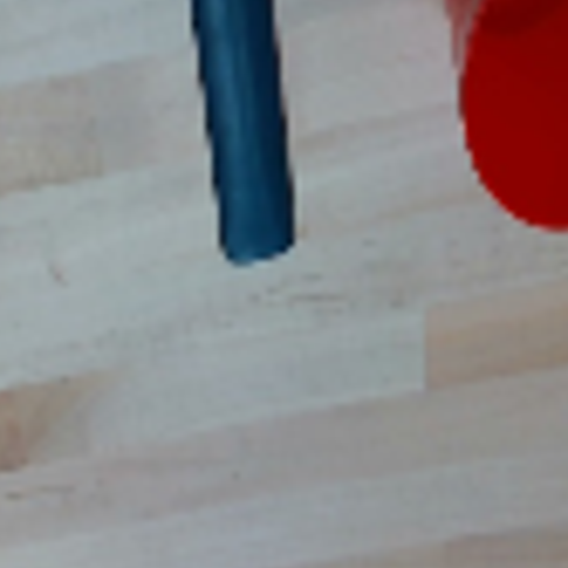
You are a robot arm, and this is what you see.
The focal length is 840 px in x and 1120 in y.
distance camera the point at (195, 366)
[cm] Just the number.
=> 37.6
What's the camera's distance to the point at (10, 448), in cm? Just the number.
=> 39.0
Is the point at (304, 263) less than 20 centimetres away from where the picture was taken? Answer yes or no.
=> no
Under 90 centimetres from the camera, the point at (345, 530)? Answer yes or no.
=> yes
